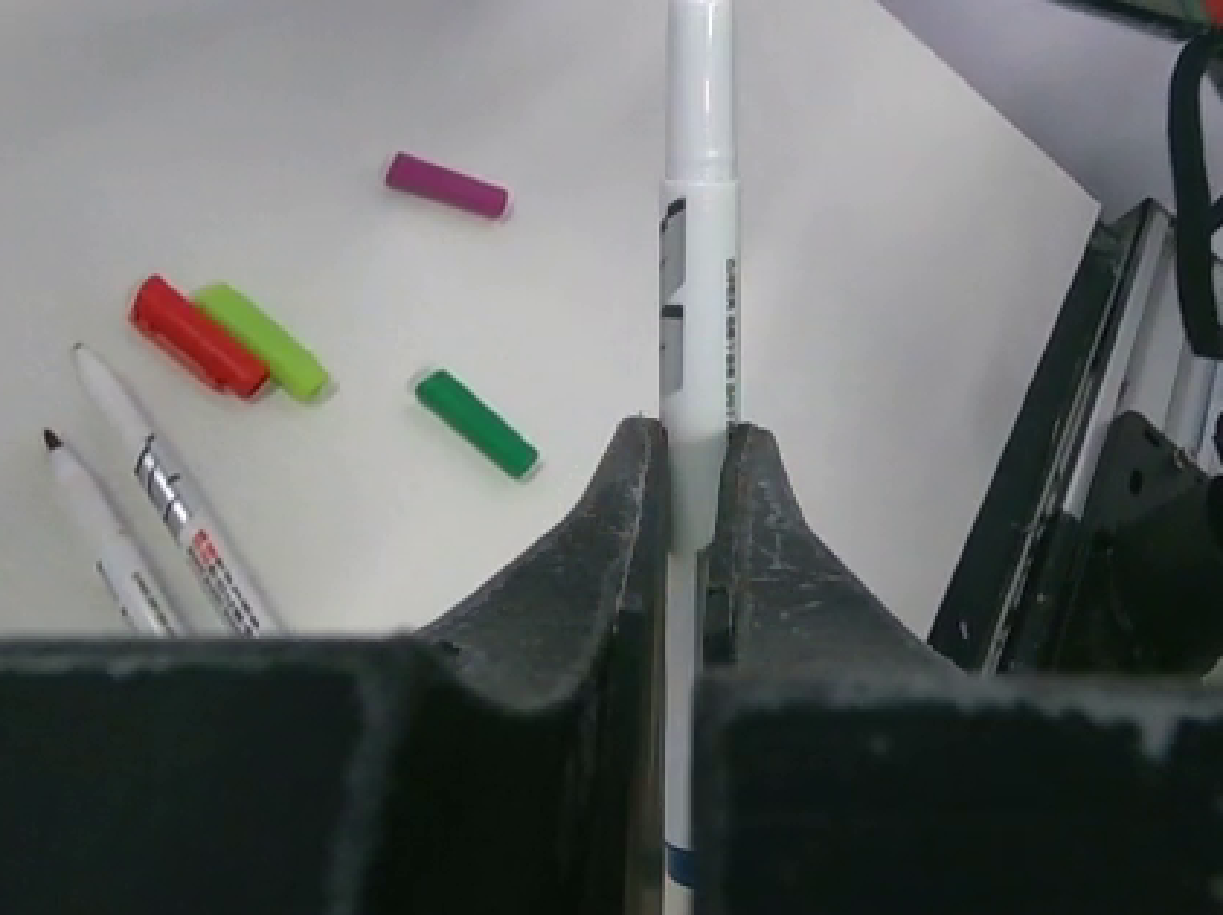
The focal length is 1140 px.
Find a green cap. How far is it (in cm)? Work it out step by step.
Location: (297, 370)
Opposite edges: (209, 285), (320, 396)
Span in the image = sqrt((320 - 209)^2 + (396 - 285)^2) = 157 px
Physical span ≈ 4.5 cm
Distance = focal length * physical span / span in the image = 1140 * 4.5 / 157 = 32.7 cm
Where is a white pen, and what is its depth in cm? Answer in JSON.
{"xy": [161, 472], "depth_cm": 28.9}
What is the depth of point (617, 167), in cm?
45.4
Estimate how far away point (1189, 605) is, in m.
0.426
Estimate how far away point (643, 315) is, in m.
0.418
